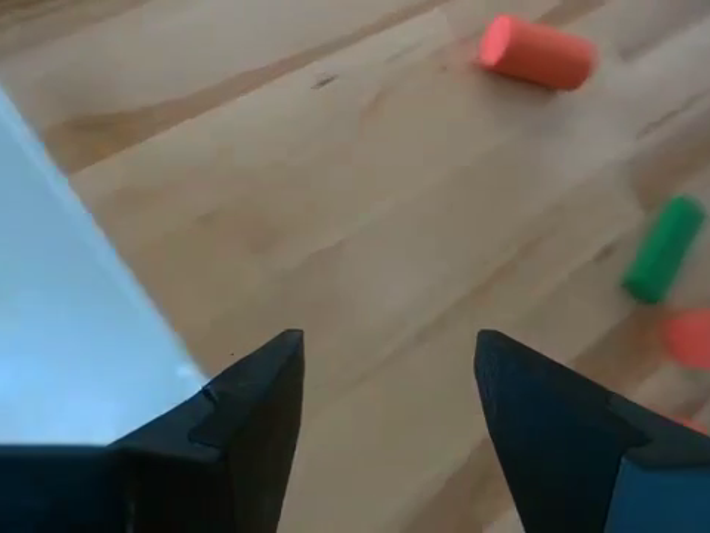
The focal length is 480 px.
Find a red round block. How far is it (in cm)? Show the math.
Position in the image: (539, 54)
Edge pixels: (482, 38), (592, 72)
Span in pixels = sqrt((592 - 482)**2 + (72 - 38)**2) = 115 px
Physical span ~ 6.9 cm
Depth = focal length * physical span / span in pixels = 480 * 6.9 / 115 = 28.8 cm
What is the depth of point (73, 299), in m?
0.211
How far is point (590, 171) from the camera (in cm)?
30.9
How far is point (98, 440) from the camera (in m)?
0.209
